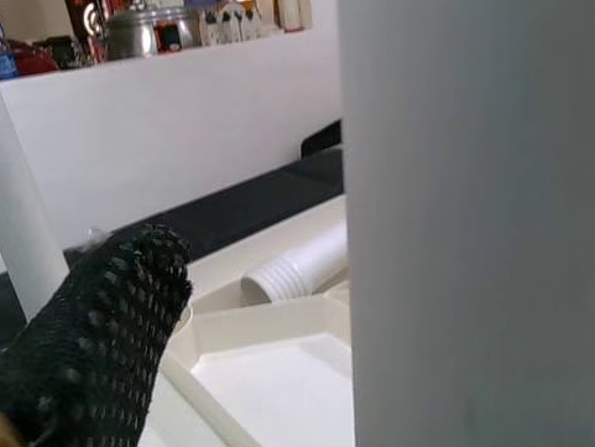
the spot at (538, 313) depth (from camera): 2.3 inches
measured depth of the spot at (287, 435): 11.7 inches
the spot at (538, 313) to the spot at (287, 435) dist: 10.5 inches
